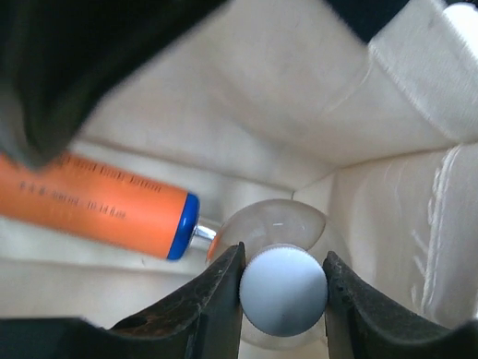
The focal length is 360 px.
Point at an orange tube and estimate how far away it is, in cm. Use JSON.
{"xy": [80, 197], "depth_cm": 24.0}
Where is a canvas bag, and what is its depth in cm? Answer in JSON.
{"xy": [220, 117], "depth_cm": 25.6}
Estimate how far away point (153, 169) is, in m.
0.298
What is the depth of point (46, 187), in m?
0.235
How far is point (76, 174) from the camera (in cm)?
24.1
